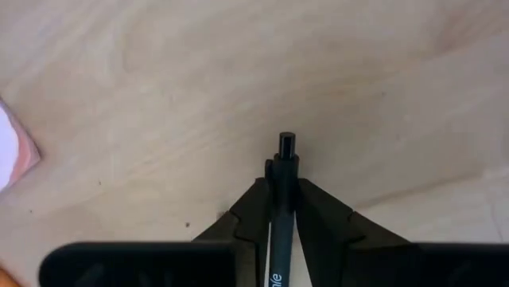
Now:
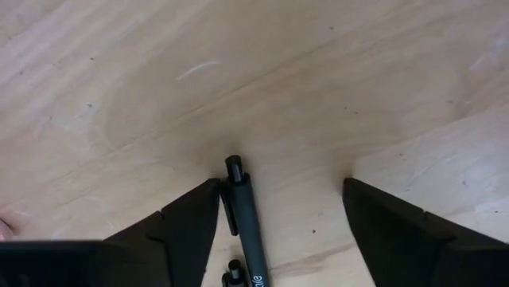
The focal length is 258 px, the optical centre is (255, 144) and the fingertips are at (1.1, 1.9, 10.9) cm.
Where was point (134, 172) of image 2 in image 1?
[141, 98]
